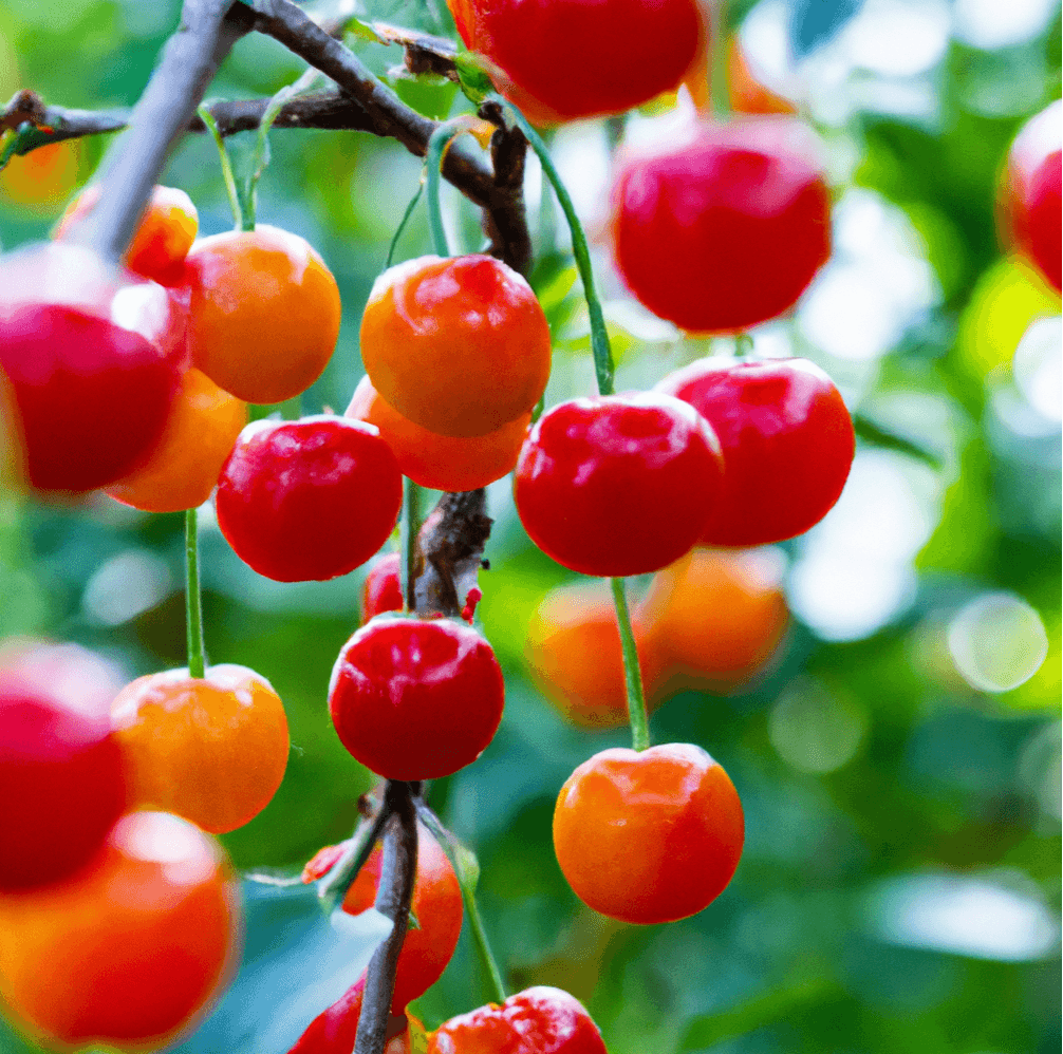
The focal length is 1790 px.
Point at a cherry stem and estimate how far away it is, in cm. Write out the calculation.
Location: (576, 249)
Edges: (498, 95), (612, 392)
Span in pixels = √((612 - 498)² + (392 - 95)²) = 318 px
Physical span ≈ 3.3 cm
Depth = focal length · physical span / span in pixels = 1790 · 3.3 / 318 = 18.6 cm
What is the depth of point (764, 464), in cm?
19.3
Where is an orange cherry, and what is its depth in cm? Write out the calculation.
Location: (650, 832)
Edges: (554, 849), (741, 815)
Span in pixels = √((741 - 554)² + (849 - 815)²) = 190 px
Physical span ≈ 2.2 cm
Depth = focal length · physical span / span in pixels = 1790 · 2.2 / 190 = 20.7 cm
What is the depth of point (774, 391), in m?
0.20
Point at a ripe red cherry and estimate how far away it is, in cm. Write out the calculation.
Location: (723, 223)
Edges: (628, 285), (819, 166)
Span in pixels = √((819 - 628)² + (285 - 166)²) = 225 px
Physical span ≈ 2.1 cm
Depth = focal length · physical span / span in pixels = 1790 · 2.1 / 225 = 16.7 cm
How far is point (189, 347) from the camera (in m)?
0.19
